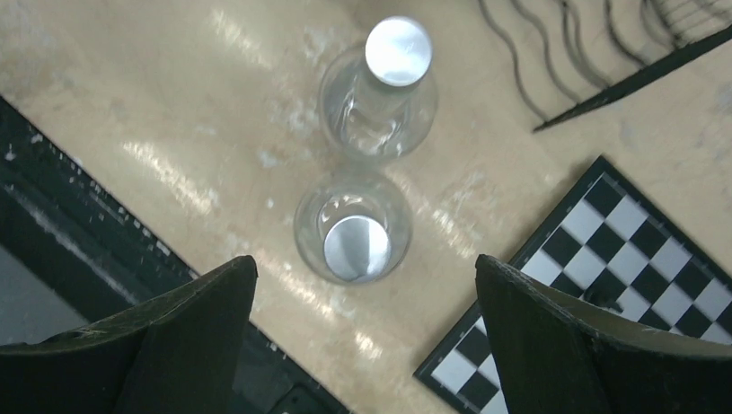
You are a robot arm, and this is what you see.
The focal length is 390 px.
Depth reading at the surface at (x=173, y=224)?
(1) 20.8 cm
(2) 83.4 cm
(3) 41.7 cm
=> (3)
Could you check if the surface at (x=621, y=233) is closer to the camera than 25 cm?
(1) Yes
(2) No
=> (2)
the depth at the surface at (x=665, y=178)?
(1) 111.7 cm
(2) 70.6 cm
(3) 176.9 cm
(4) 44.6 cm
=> (4)
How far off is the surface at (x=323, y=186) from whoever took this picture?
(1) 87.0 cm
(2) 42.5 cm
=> (2)
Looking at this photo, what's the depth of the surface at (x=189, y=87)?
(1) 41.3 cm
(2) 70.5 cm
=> (1)
